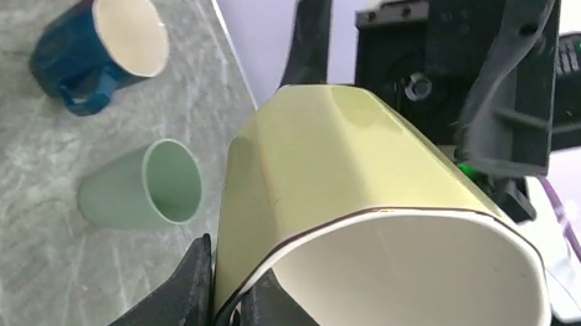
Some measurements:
If you stood in front of the camera looking at it, would the green cup be on your left? Answer: No
To tow the green cup further from the centre of the photo, which side of it should the rope be tied to, right or left? Answer: Left
